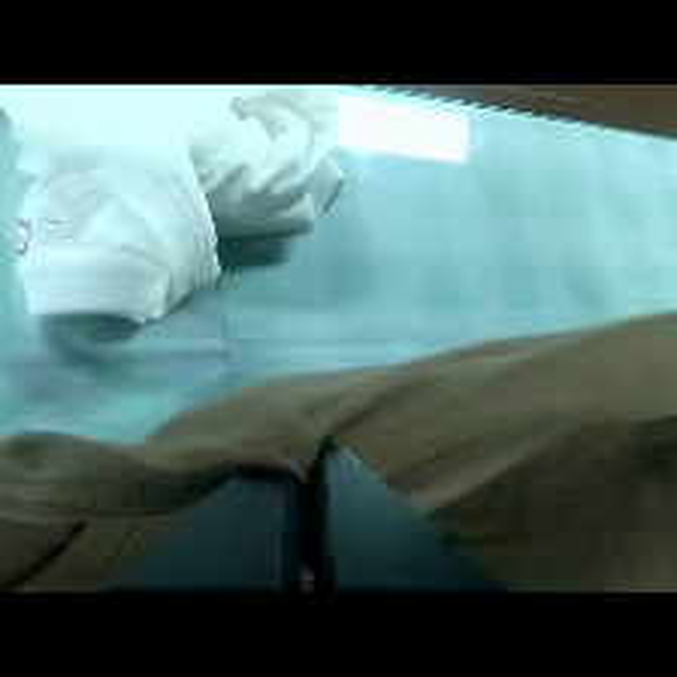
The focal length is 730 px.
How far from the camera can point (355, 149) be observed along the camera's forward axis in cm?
52.8

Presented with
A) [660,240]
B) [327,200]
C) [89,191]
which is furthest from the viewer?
[660,240]

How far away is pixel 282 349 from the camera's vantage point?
17.89 inches

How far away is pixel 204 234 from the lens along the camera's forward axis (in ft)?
1.29

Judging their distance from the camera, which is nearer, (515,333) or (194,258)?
(194,258)

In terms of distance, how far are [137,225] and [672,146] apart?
58.0 centimetres

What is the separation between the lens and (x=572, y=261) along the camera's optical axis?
605mm

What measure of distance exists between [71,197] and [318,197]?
159mm

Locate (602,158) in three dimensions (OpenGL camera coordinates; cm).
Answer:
(26.2, 17.5, -66.2)

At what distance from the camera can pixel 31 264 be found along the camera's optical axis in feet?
1.19

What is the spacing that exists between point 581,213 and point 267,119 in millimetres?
324

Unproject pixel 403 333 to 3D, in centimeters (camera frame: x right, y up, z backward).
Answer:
(6.1, 1.1, -50.2)

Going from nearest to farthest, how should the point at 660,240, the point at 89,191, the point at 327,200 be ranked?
the point at 89,191 → the point at 327,200 → the point at 660,240

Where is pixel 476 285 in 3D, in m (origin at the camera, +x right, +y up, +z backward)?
(0.121, 0.049, -0.547)

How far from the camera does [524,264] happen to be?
0.58m

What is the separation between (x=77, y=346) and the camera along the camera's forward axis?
0.40 meters

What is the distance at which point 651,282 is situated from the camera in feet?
2.11

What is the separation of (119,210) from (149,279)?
1.50 inches

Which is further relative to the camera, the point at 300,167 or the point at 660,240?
the point at 660,240

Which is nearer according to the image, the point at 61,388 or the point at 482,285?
the point at 61,388

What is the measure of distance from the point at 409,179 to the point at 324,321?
0.480 feet

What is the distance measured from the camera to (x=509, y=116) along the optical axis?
0.62 meters

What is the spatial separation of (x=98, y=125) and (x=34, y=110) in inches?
1.31
